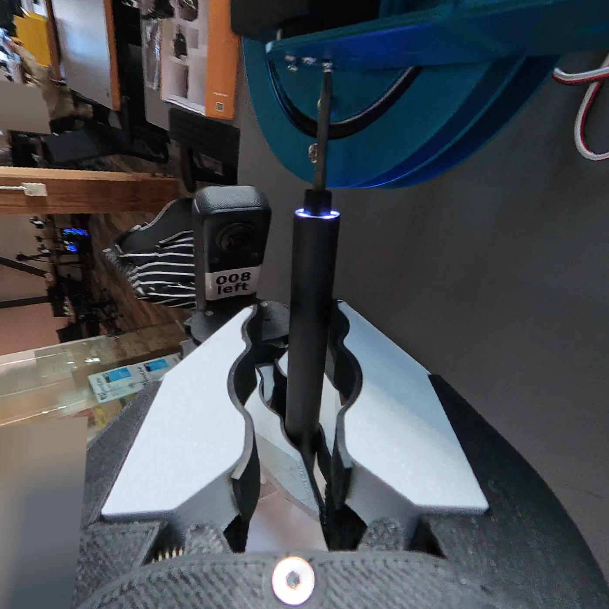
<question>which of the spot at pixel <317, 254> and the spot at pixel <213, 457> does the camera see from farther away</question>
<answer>spot at pixel <317, 254></answer>
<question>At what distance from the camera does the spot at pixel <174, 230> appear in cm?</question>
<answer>132.7</answer>
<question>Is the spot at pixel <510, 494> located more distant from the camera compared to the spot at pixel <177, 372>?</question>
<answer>no</answer>
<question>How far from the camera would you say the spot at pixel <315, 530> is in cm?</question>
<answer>24.2</answer>
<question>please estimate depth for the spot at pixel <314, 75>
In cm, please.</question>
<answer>12.7</answer>
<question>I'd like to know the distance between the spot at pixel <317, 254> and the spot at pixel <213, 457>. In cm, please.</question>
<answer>7.8</answer>
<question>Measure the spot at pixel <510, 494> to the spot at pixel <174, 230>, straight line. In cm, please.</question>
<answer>140.0</answer>
